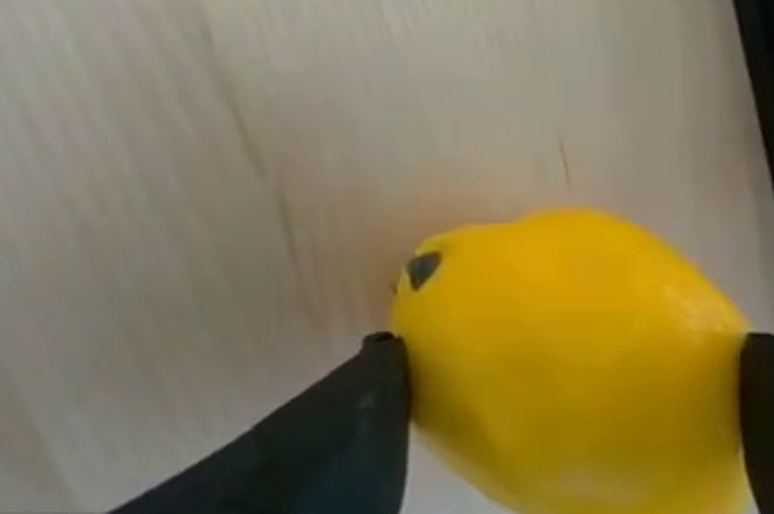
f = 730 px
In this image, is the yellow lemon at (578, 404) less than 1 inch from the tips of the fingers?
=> Yes
